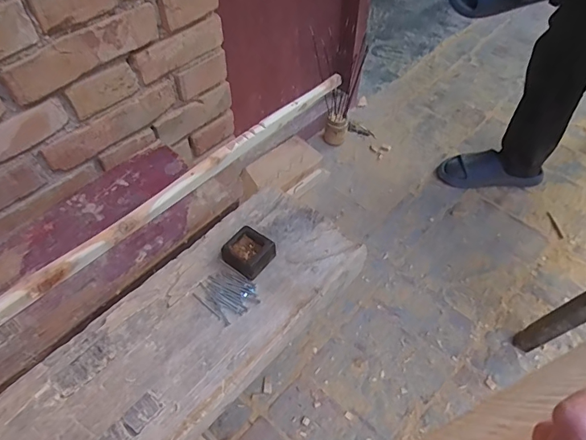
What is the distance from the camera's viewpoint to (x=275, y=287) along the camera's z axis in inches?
18.82

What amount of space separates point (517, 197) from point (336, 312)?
2.168 ft

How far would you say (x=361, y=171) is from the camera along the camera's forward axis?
1325mm

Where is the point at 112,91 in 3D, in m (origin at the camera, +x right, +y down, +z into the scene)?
(-0.281, -0.200, 0.646)

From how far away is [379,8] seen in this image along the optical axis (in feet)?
6.935

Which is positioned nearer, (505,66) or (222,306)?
(222,306)

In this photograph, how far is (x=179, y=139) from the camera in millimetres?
806

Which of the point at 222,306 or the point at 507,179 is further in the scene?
the point at 507,179

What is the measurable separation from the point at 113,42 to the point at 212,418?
529mm

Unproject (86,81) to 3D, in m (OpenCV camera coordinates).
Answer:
(-0.306, -0.204, 0.612)

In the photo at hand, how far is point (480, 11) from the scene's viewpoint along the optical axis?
108.6 cm

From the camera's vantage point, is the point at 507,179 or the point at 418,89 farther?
the point at 418,89

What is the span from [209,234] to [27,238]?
0.241m

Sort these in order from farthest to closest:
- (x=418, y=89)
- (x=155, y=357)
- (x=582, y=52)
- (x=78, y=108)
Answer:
(x=418, y=89), (x=582, y=52), (x=78, y=108), (x=155, y=357)

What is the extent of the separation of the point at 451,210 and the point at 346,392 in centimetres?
60.3

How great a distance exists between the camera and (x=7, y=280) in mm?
503

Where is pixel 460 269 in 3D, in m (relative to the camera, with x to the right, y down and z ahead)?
(0.418, 0.125, 1.098)

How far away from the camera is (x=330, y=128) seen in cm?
135.0

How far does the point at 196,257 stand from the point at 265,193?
0.421 ft

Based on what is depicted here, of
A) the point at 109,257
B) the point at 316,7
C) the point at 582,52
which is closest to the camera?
the point at 109,257

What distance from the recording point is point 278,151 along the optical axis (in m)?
1.232

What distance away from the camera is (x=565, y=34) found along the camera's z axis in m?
1.019

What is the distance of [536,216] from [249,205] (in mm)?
980
